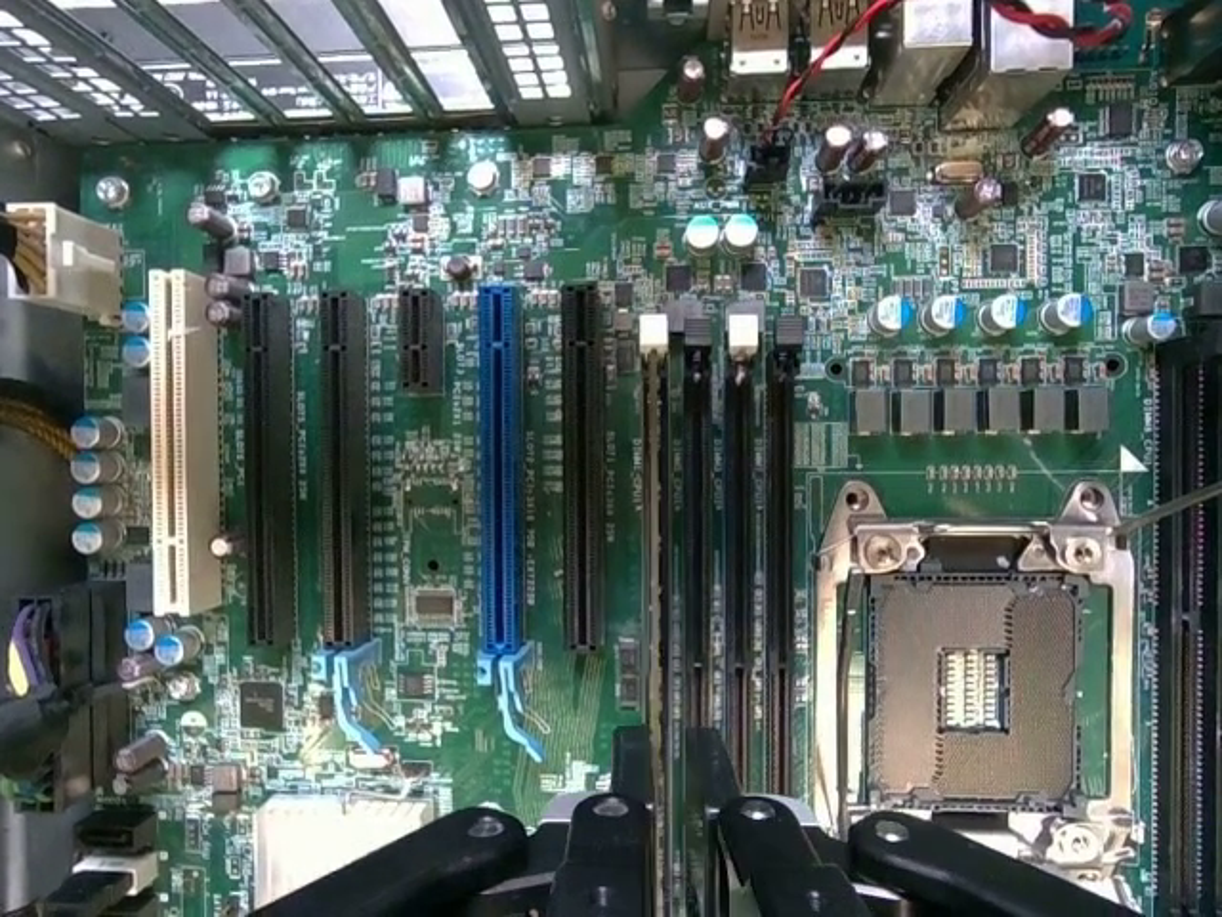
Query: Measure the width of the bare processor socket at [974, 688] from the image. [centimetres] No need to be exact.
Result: Around 5 centimetres across.
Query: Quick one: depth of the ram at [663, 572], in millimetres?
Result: 188 millimetres or so.
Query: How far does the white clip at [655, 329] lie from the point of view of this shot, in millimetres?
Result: Depth: 172 millimetres.
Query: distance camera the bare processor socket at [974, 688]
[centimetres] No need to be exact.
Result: Depth: 18 centimetres.
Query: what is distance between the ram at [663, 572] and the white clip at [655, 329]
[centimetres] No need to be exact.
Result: It comes to 6 centimetres.
